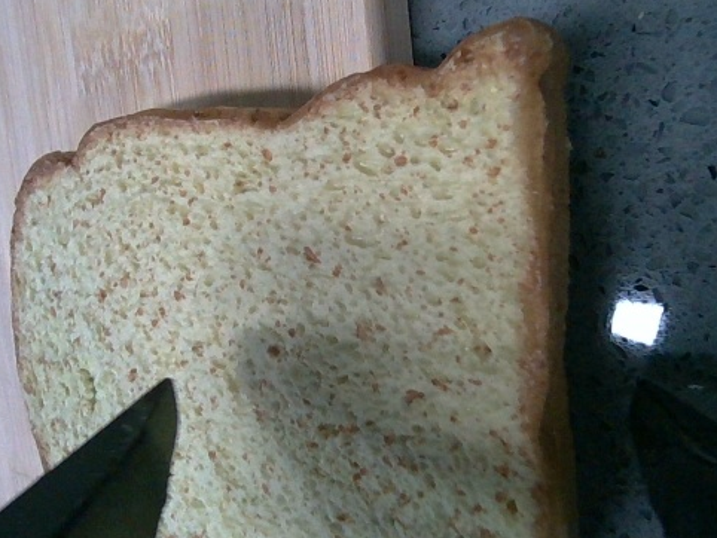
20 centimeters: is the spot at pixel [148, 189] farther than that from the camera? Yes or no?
No.
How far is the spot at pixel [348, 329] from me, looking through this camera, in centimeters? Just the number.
10.1
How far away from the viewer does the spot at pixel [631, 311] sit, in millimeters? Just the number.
104
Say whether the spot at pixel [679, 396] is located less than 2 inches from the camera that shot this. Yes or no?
No.
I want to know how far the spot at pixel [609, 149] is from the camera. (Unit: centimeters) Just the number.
10.3
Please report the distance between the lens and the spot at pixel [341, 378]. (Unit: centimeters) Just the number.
10.3
